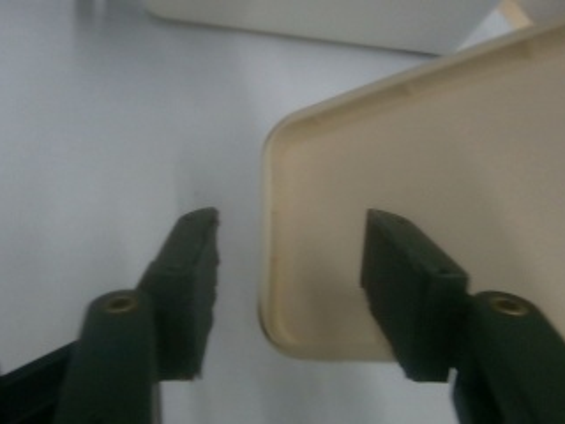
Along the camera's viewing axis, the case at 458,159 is 12 cm out.
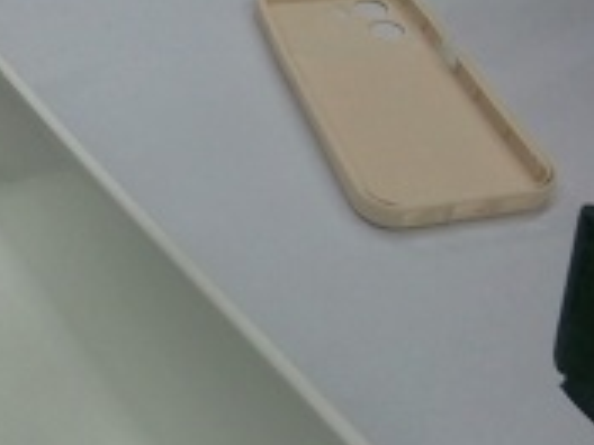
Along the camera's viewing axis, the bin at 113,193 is 15 cm out.
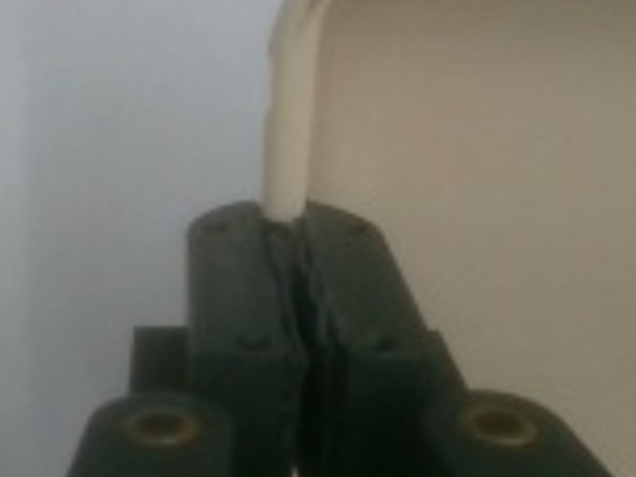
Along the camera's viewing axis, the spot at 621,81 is 13 cm out.
